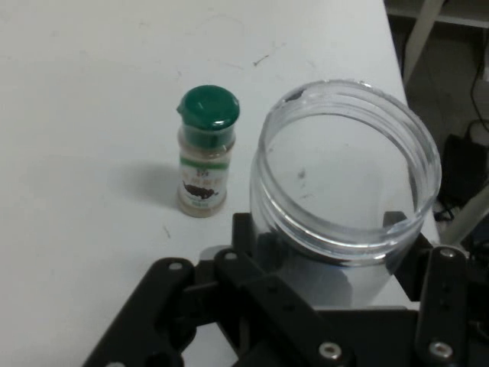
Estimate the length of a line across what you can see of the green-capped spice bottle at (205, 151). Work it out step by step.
True size ≈ 3.2 cm
Edge pixels: (180, 151), (230, 151)
Apparent size = 230 − 180 = 50 px
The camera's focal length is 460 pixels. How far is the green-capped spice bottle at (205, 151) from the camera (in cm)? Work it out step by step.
Depth = focal length × true size ÷ apparent size = 460 × 3.2 ÷ 50 = 29.4 cm
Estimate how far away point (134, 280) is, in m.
0.31
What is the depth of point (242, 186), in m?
0.37
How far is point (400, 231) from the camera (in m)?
0.15
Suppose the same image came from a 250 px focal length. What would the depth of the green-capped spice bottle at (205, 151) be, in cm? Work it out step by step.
Depth = focal length × true size ÷ apparent size = 250 × 3.2 ÷ 50 = 16.0 cm
